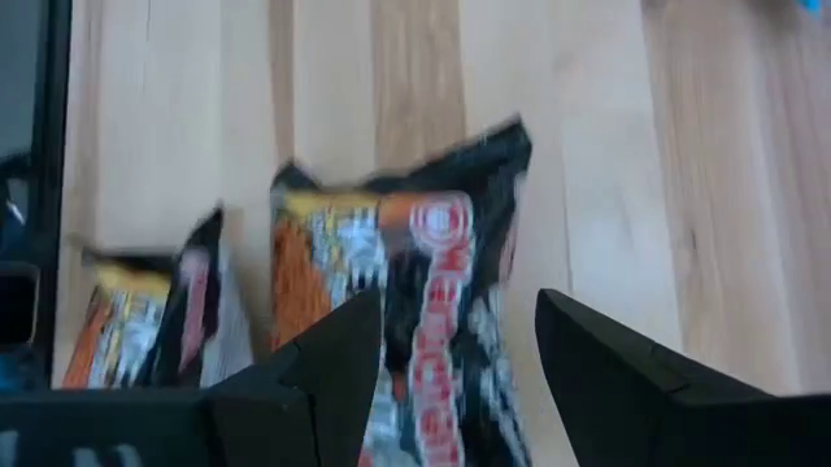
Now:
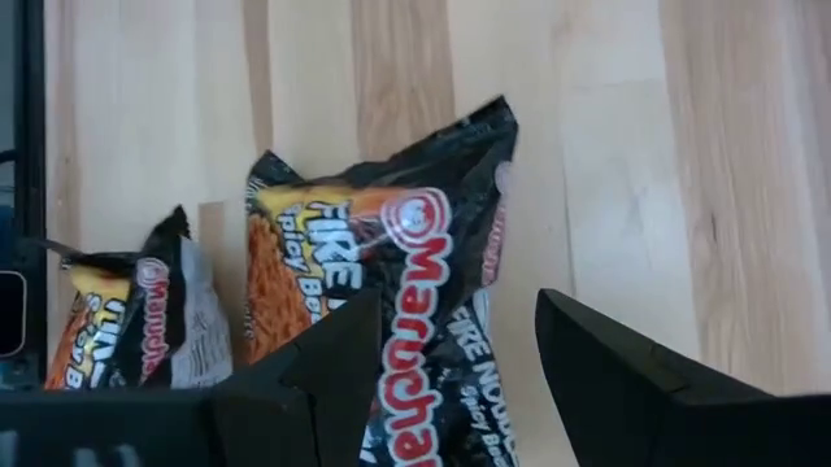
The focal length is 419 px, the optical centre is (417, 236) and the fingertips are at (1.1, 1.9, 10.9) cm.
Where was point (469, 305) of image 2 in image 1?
[486, 302]
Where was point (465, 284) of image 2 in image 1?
[484, 283]
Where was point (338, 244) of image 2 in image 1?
[366, 245]
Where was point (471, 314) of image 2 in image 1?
[489, 311]
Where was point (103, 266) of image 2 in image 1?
[127, 263]
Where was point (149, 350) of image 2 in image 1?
[189, 341]
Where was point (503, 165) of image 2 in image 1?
[518, 179]
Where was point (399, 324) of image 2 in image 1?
[425, 320]
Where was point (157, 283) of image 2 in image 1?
[198, 278]
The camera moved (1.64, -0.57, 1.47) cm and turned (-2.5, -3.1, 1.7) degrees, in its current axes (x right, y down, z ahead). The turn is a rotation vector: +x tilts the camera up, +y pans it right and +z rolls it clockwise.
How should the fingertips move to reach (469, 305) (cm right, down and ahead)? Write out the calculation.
Match in image 1: (486, 302)
Lens distortion: small
With the camera's turn undone = (486, 302) rotated by (2.5, 3.1, -1.7) degrees = (511, 282)
Parallax in x = 511 - 469 = 42 px
Pixels from centre = 511 - 417 = 94 px
Depth = (focal length * move right - pixels from centre * move ahead) / parallax = (419 * 1.64 - 94 * 1.47) / 42 = (687.16 - 138.18) / 42 = 548.98 / 42 = 13.1 cm
Right of the camera = (x - centre x) * depth / focal length = (469 - 417) * 13.1 / 419 = 1.6 cm
Down from the camera = (y - centre y) * depth / focal length = (305 - 236) * 13.1 / 419 = 2.2 cm
From the fingertips = (right, down, depth) - fingertips = (1.6, 2.2, 13.1) - (1.1, 1.9, 10.9) = (0.5, 0.3, 2.2) cm
Between the fingers? no
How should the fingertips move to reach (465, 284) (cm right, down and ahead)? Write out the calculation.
Match in image 1: (484, 283)
Lens distortion: small
With the camera's turn undone = (484, 283) rotated by (2.5, 3.1, -1.7) degrees = (508, 263)
Parallax in x = 508 - 465 = 43 px
Pixels from centre = 508 - 417 = 91 px
Depth = (focal length * move right - pixels from centre * move ahead) / parallax = (419 * 1.64 - 91 * 1.47) / 43 = (687.16 - 133.77) / 43 = 553.39 / 43 = 12.9 cm
Right of the camera = (x - centre x) * depth / focal length = (465 - 417) * 12.9 / 419 = 1.5 cm
Down from the camera = (y - centre y) * depth / focal length = (284 - 236) * 12.9 / 419 = 1.5 cm
From the fingertips = (right, down, depth) - fingertips = (1.5, 1.5, 12.9) - (1.1, 1.9, 10.9) = (0.4, -0.4, 2.0) cm
Between the fingers? no
